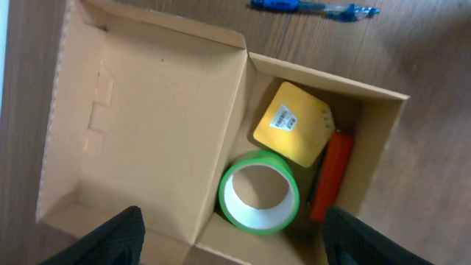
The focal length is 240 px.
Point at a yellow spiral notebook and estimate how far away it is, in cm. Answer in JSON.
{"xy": [295, 129], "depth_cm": 28.3}
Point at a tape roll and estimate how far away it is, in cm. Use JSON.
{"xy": [259, 221], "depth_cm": 28.8}
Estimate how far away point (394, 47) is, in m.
0.270
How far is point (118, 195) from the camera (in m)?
0.238
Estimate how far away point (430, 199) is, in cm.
28.7
